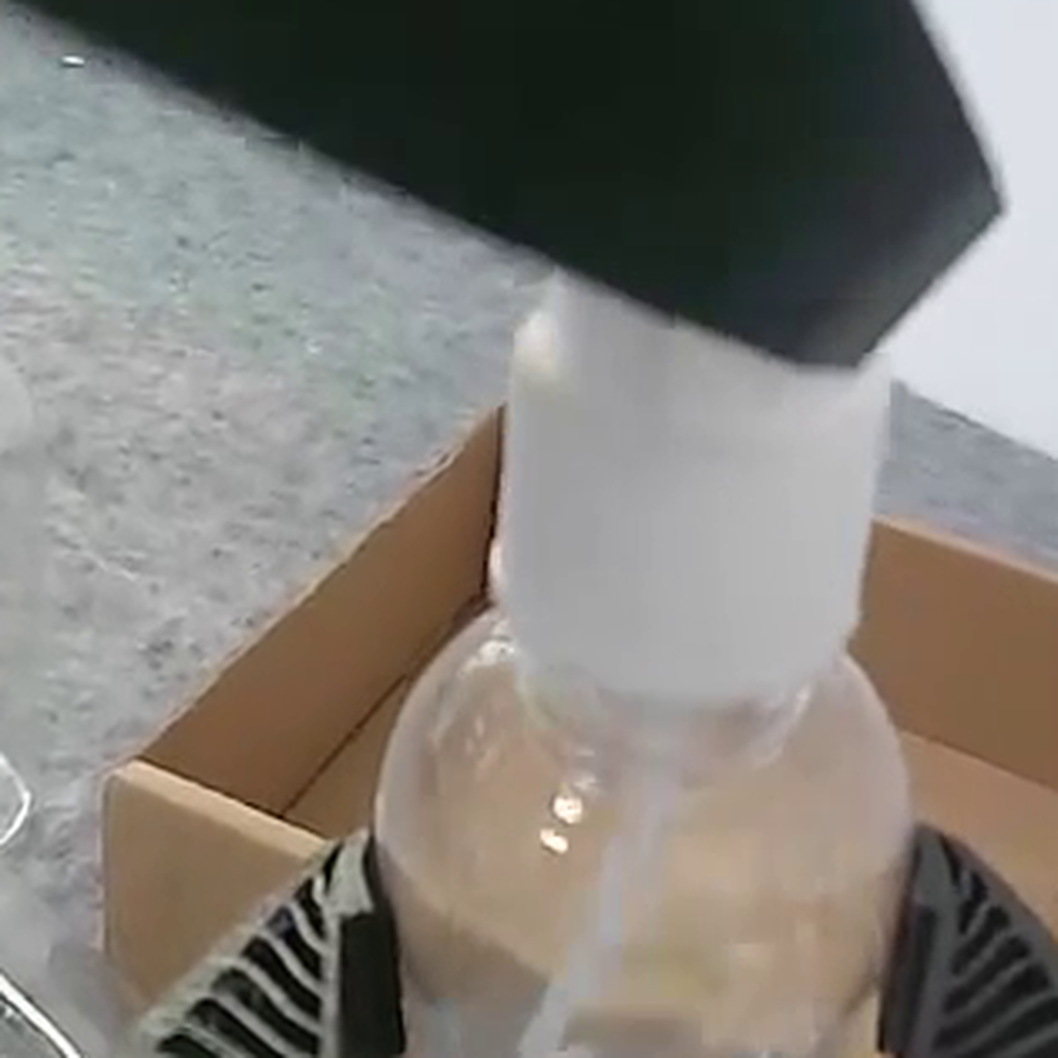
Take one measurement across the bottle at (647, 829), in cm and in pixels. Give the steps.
True span ≈ 4.0 cm
Endpoints: (374, 829), (908, 829)
Span in pixels = 908 - 374 = 534 px
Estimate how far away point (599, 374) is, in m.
0.076
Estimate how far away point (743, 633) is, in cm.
8.6
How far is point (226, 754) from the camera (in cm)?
27.9
